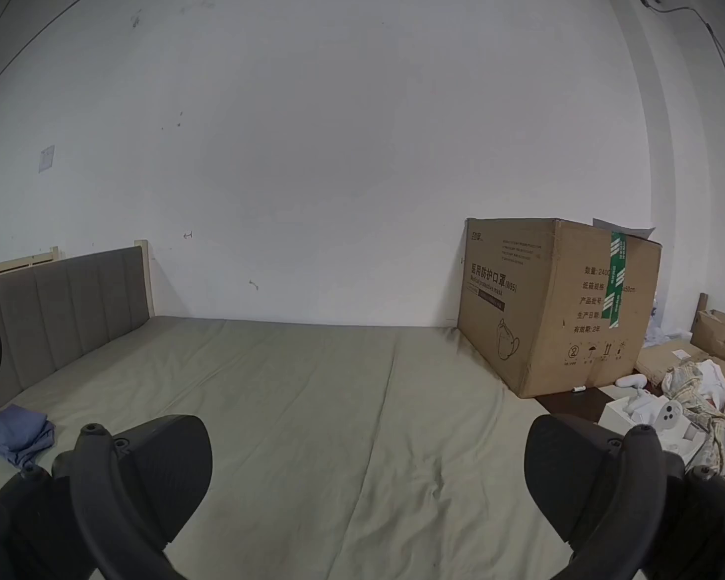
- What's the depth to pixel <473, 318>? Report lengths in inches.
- 42.3 inches or so.
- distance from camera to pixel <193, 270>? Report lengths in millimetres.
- 1166 millimetres or so.
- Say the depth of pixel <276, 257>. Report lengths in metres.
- It's roughly 1.175 metres from the lens.
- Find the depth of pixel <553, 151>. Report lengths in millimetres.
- Roughly 1053 millimetres.
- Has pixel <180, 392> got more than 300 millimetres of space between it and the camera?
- Yes
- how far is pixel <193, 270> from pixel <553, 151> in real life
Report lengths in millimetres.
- Estimated: 1813 millimetres.
